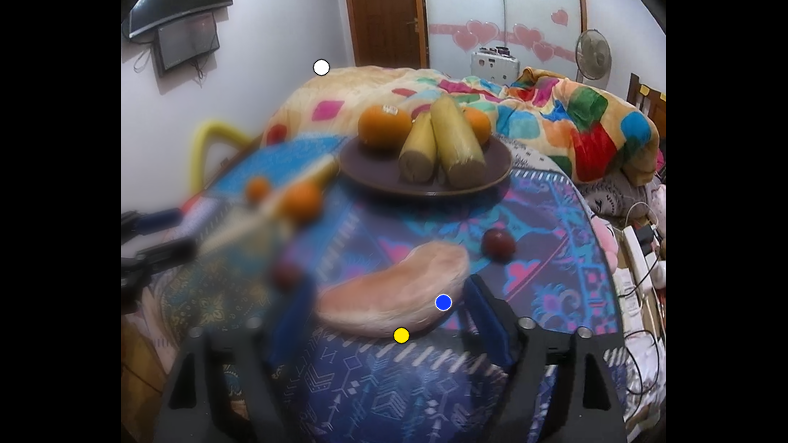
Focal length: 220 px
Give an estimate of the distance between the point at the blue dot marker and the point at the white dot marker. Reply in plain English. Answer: ~241.8cm
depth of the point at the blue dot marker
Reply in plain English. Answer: Roughly 11.0cm from the viewpoint.
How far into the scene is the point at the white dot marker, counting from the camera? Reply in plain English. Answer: Approximately 176.6cm.
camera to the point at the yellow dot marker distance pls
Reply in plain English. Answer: Around 11.3cm.
